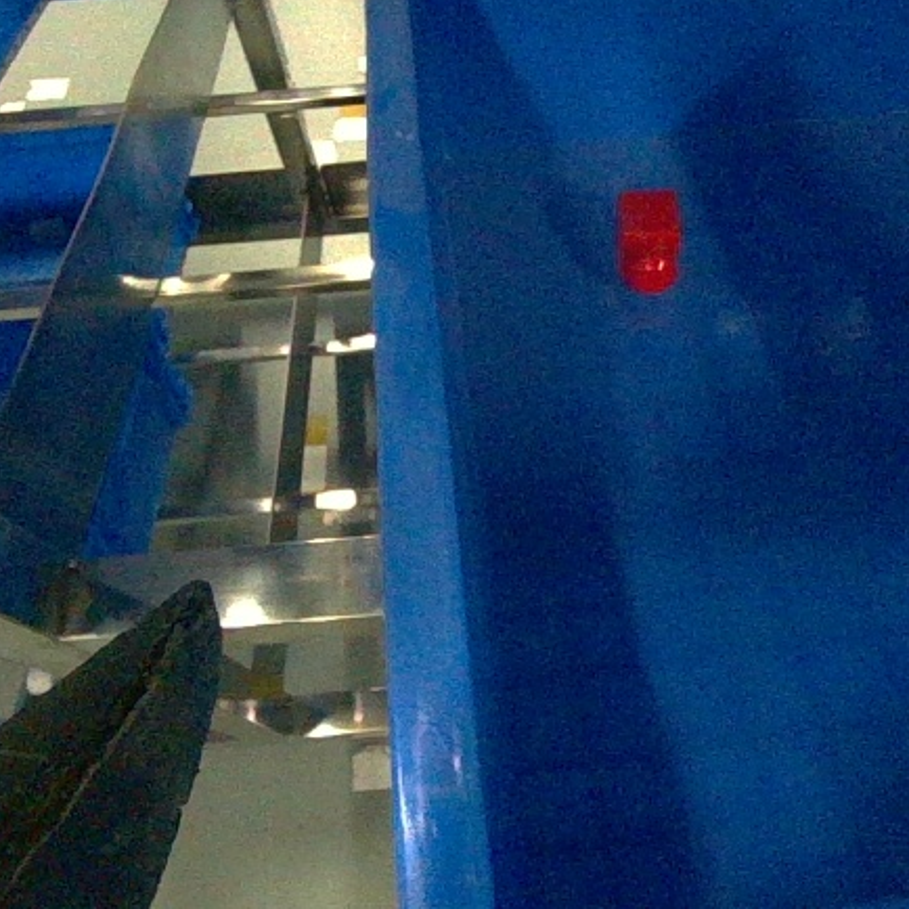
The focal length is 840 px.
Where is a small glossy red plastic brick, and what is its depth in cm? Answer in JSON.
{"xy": [648, 212], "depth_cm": 46.0}
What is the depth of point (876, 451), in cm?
40.1
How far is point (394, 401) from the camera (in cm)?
21.6
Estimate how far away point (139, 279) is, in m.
0.54
